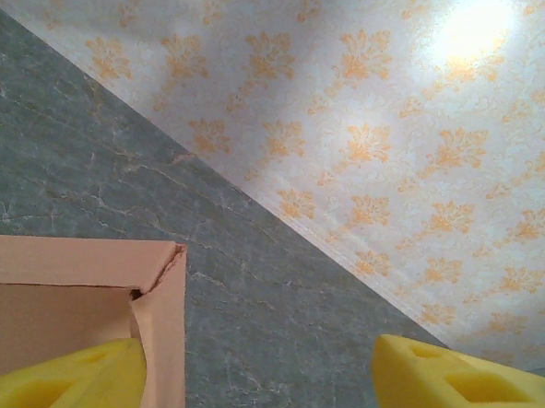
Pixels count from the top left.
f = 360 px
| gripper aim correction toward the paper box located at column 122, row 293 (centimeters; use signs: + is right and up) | -3.5, +1.4 |
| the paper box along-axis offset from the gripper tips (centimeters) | 0.7 |
